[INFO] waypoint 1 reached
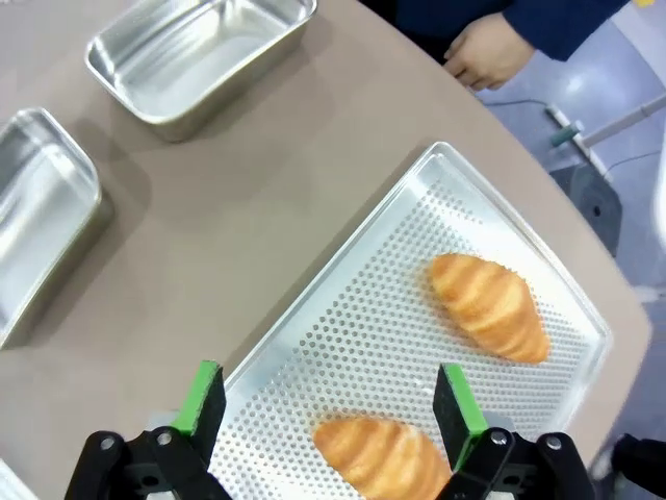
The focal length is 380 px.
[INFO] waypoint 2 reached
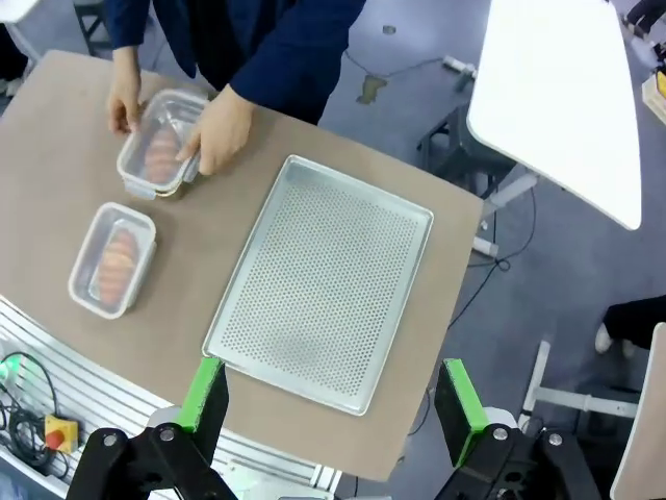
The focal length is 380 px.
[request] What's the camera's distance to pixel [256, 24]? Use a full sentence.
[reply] Pixel [256, 24] lies at roughly 23.1 in from the camera.
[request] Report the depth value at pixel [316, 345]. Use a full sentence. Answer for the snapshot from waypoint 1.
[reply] The depth of pixel [316, 345] is 11.5 in.
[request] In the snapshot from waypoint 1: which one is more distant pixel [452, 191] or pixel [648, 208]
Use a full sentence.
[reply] Comparing pixel [648, 208] and pixel [452, 191], the more distant object is pixel [648, 208].
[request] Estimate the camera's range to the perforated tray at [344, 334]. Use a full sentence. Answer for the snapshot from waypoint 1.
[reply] In camera coordinates, the perforated tray at [344, 334] has a depth of 11.7 in.
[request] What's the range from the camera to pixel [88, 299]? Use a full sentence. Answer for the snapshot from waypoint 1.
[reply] The camera's distance to pixel [88, 299] comes out to 10.3 in.
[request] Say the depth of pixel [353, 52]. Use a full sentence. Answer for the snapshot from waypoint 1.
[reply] The picture puts pixel [353, 52] at a depth of 13.2 in.
